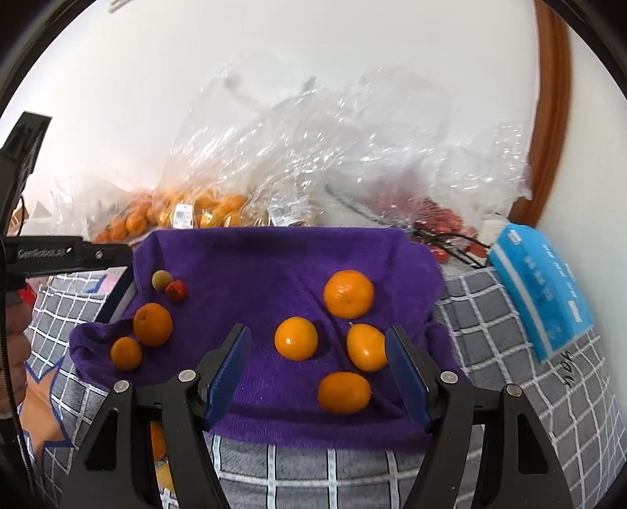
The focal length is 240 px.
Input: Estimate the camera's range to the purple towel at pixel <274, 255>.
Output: 26.9cm
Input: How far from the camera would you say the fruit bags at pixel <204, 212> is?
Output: 30.0cm
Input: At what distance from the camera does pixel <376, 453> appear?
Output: 12.7cm
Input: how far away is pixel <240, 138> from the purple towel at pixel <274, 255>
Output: 17.4cm
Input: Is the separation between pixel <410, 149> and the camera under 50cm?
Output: yes
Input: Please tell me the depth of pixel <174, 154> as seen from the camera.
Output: 27.8cm
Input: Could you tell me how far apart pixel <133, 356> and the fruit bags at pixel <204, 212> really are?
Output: 21.1cm
